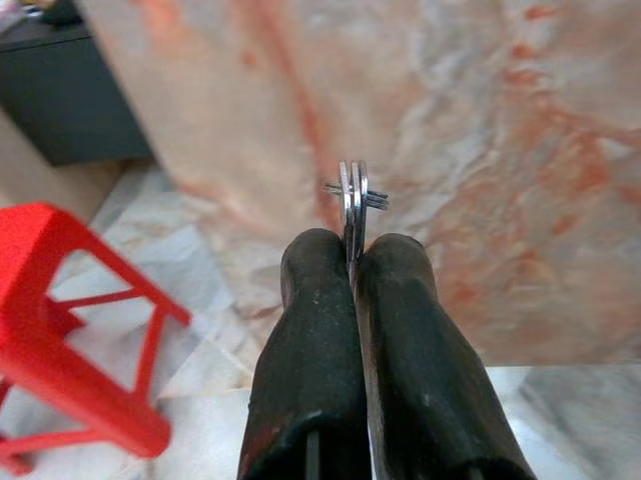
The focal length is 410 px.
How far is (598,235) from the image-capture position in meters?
0.373

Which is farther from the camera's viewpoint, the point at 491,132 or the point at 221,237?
the point at 221,237

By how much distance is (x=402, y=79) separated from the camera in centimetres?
28.7

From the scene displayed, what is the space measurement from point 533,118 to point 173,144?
28.5cm

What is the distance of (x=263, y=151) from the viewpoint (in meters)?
0.342

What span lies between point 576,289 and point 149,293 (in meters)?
0.801

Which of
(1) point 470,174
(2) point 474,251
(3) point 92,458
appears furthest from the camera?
(3) point 92,458

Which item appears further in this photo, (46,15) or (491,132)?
(46,15)

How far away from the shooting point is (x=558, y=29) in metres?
0.255

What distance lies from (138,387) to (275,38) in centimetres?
74.1

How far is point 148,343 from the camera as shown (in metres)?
0.849

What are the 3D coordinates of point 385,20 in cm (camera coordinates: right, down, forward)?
(4.0, -14.3, 26.1)

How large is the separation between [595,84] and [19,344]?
0.725 metres

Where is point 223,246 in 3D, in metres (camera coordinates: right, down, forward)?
(-0.105, 0.005, 0.432)

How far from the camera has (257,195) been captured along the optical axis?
14.85 inches

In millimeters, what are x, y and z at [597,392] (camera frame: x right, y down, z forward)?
(508, 279, 754)

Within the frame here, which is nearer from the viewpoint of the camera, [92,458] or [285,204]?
[285,204]

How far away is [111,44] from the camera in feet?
0.948

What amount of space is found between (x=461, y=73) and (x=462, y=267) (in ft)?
0.671

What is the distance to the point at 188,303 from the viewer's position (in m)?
1.050

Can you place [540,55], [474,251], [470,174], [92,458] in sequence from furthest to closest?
1. [92,458]
2. [474,251]
3. [470,174]
4. [540,55]

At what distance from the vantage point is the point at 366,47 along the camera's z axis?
0.274 metres

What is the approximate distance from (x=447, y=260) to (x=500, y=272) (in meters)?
0.058
